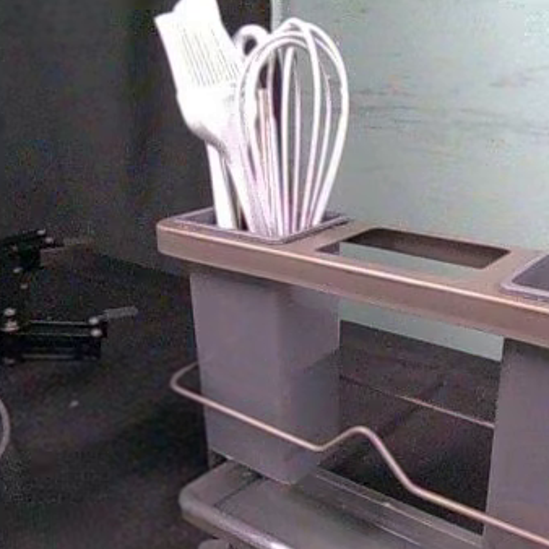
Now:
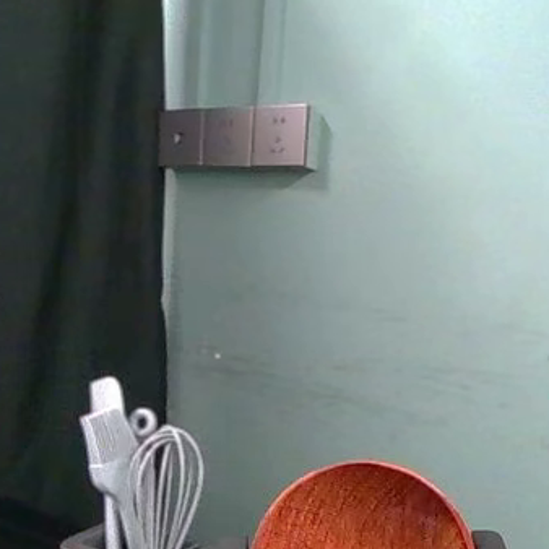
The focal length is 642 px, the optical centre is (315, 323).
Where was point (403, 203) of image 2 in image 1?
out of view
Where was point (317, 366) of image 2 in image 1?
[465, 93]
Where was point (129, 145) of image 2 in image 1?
out of view
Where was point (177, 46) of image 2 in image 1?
out of view
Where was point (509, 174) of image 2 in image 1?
out of view
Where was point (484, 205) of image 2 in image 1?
out of view
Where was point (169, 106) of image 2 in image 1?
out of view
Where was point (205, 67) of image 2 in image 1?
out of view
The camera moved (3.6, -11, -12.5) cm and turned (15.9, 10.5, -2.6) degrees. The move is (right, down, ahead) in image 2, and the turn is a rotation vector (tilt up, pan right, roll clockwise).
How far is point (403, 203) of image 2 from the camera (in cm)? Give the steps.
Same point in image 1: out of view, so can't triangulate
Depth by eye ≈ 86.9 cm
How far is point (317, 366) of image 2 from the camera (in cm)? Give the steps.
Same point in image 1: (465, 93)
Lens distortion: small
Without the rotation = (465, 93) rotated by (-15.9, -10.5, 2.6) degrees = (345, 288)
Parallax in y = 288 - 366 = -78 px
Pixels from centre = 288 - 323 = -35 px
Depth = (focal length · move down - pixels from centre · move ahead) / parallax = (642 · (-11) - (-35) · (-12.5)) / (-78) = (-7062 - 437.5) / (-78) = -7499.5 / (-78) = 96.1 cm
